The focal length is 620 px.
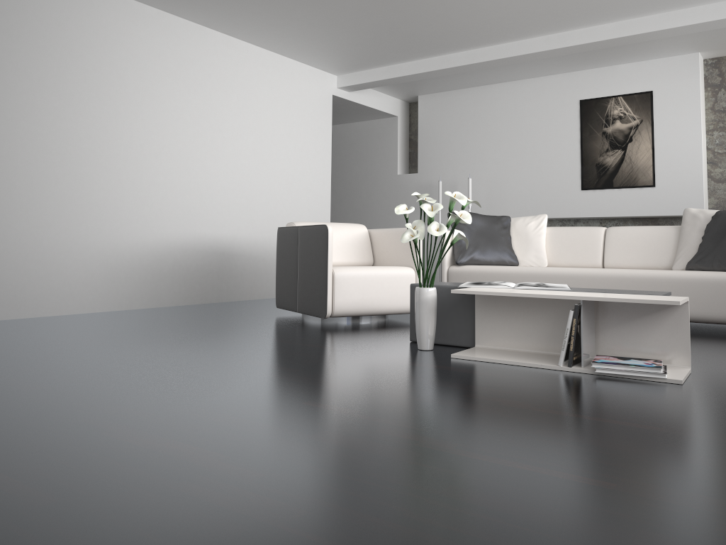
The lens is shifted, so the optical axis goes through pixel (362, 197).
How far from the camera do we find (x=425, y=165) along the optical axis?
26.3ft

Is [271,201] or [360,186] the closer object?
[271,201]

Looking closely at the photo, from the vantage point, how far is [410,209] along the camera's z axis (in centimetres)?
305

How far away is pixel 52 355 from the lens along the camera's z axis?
2865 mm

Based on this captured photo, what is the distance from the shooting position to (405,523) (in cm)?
115

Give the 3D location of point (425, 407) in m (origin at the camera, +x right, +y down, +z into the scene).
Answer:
(0.20, 0.67, 1.99)

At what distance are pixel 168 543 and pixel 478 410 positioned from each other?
1.14 metres

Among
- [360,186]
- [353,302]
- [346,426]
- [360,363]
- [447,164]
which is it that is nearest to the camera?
[346,426]

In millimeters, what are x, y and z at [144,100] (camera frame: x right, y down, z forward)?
(-1793, -798, 5134)

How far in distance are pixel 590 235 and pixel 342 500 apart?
4185 mm

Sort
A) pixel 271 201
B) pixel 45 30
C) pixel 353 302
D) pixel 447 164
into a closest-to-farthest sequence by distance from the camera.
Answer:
1. pixel 353 302
2. pixel 45 30
3. pixel 271 201
4. pixel 447 164

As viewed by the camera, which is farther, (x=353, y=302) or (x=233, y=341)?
(x=353, y=302)

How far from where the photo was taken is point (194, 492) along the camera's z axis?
1.28m

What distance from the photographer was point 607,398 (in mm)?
2145

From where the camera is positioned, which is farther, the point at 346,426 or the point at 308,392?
the point at 308,392

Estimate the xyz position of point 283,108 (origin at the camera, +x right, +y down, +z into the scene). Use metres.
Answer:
(-0.83, -0.92, 6.49)

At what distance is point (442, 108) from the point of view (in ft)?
26.0

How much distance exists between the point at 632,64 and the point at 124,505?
262 inches

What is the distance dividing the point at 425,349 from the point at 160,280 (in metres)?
2.88

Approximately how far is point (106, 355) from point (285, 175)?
375 centimetres

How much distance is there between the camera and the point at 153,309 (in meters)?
4.98

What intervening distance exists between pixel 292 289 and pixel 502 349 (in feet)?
6.05

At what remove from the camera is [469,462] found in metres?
1.48
